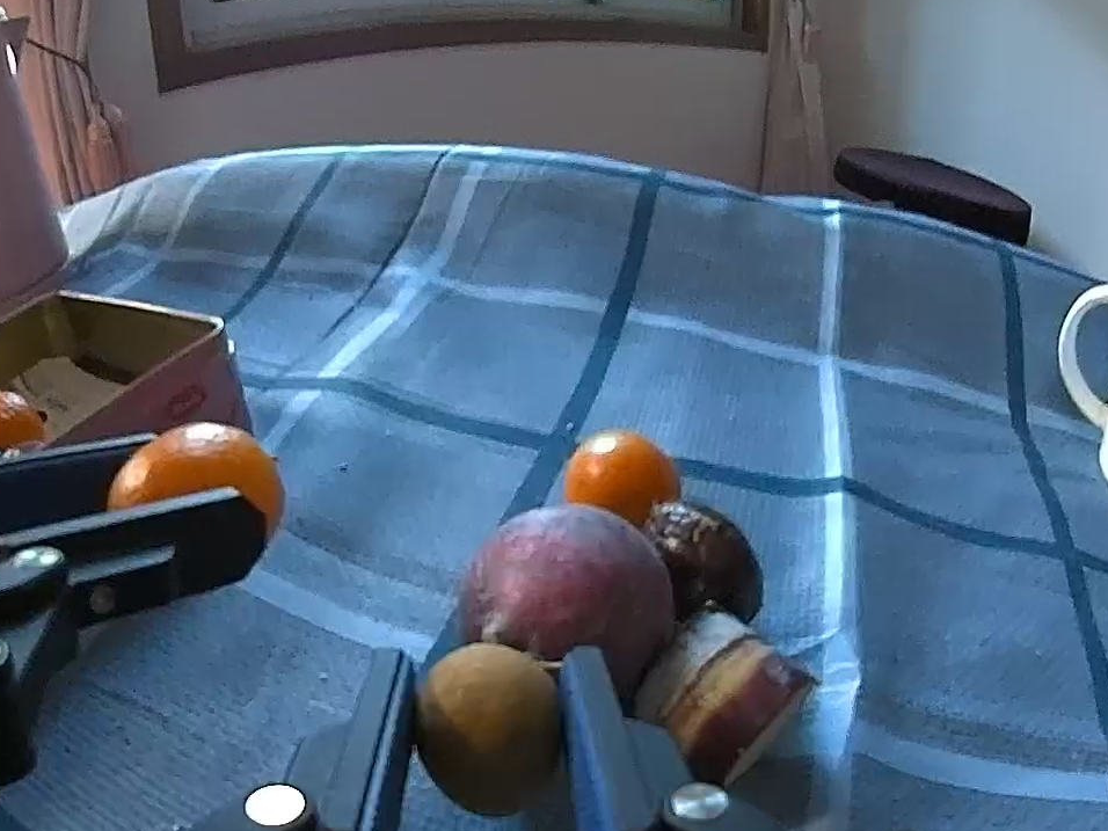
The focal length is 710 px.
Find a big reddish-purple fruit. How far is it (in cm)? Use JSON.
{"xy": [556, 583], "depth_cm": 14.4}
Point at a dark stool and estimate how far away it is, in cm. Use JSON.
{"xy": [917, 186], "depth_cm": 151.6}
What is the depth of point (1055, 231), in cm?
159.4
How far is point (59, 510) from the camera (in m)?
0.139
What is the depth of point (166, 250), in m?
0.432
